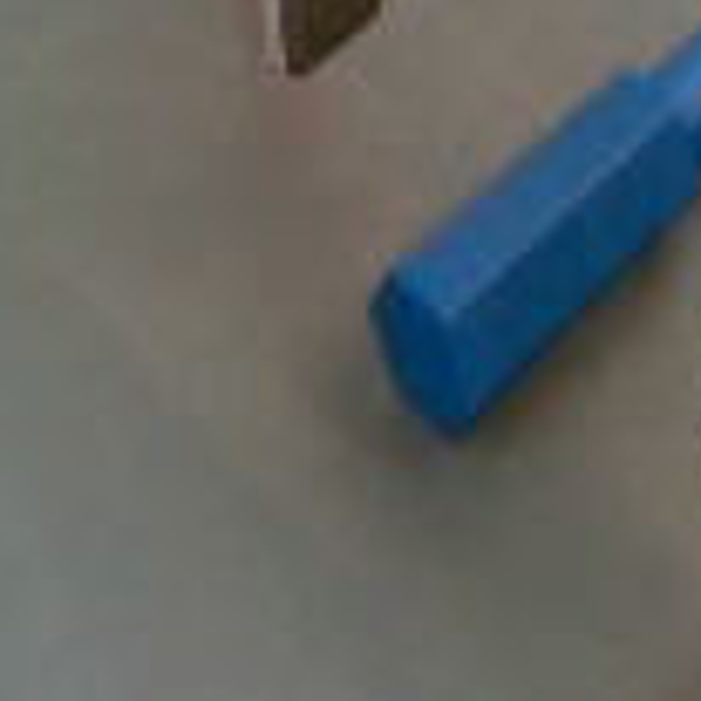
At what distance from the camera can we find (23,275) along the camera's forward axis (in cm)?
19.3

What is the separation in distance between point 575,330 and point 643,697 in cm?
5.3

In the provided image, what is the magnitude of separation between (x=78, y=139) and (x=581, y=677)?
127 millimetres

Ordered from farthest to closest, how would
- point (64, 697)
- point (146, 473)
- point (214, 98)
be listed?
1. point (214, 98)
2. point (146, 473)
3. point (64, 697)

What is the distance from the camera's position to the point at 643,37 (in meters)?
0.22

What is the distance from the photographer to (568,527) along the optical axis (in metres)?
0.15

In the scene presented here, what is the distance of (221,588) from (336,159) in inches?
2.91

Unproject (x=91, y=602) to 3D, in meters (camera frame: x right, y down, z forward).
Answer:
(-0.036, 0.027, 0.154)

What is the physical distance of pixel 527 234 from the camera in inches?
6.22

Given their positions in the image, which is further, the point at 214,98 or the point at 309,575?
the point at 214,98

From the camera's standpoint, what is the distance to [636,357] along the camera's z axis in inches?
6.72

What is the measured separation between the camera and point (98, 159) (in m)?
0.21

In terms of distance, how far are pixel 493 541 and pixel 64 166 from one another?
0.10 metres

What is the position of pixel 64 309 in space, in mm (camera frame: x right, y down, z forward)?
(-48, -5, 187)

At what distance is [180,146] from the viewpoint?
209 millimetres

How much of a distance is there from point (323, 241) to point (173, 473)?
0.145 ft

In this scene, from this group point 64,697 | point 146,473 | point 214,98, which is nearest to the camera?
point 64,697

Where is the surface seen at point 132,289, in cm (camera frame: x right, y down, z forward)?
(-3.7, -0.8, 18.9)

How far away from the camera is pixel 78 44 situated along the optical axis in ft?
0.75

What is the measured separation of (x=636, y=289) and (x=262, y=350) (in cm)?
6.4

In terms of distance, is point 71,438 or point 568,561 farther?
point 71,438

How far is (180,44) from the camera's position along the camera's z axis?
0.23 metres

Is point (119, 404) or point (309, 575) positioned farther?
point (119, 404)
